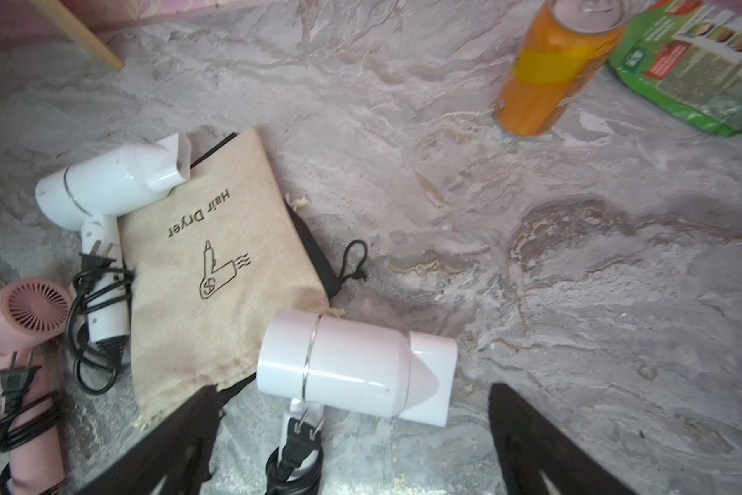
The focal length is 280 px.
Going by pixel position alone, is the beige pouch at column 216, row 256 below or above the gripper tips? Above.
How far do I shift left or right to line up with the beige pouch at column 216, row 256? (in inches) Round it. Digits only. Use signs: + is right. -6
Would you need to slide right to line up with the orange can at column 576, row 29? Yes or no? Yes.
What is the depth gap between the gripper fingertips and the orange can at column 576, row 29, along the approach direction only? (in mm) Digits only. 186
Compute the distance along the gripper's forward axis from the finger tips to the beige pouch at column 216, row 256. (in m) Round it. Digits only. 0.21
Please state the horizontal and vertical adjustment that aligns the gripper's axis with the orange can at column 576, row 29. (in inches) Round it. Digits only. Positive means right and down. 6, -5
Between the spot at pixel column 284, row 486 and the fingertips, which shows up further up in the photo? The fingertips.
